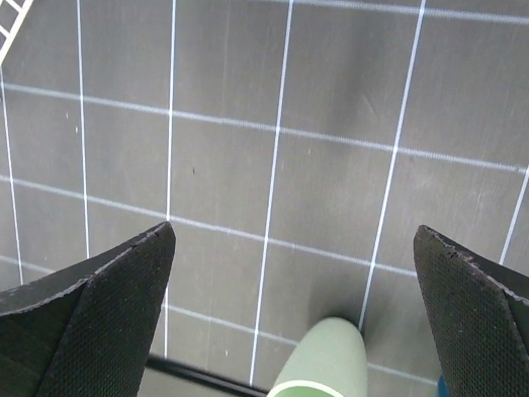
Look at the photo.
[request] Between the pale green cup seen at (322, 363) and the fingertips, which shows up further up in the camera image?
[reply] The fingertips
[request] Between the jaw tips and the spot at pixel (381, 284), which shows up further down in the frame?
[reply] The spot at pixel (381, 284)
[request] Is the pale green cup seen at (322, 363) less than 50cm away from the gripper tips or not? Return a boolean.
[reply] True
